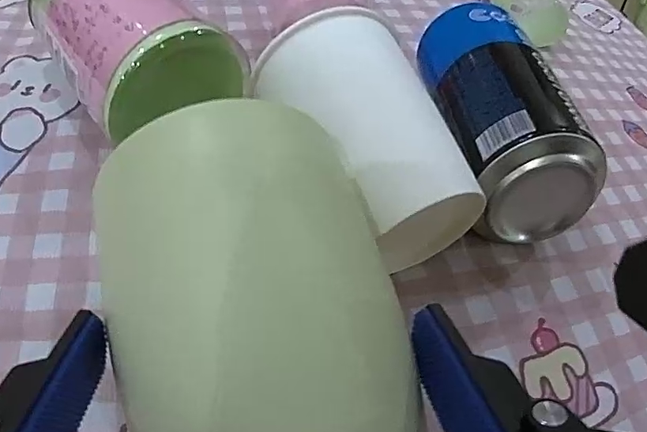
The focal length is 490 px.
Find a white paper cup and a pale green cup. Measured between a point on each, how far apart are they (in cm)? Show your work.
White paper cup: pixel (337, 66), depth: about 17.5 cm
Pale green cup: pixel (267, 384), depth: about 8.9 cm
Difference in the image plane: about 8.7 cm
Depth difference = 17.5 - 8.9 = 8.6 cm
Total distance = sqrt(difference in the image plane^2 + depth difference^2) = sqrt(8.7^2 + 8.6^2) = 12.2 cm
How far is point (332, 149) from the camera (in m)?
0.135
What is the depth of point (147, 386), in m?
0.097
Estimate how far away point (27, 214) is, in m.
0.195
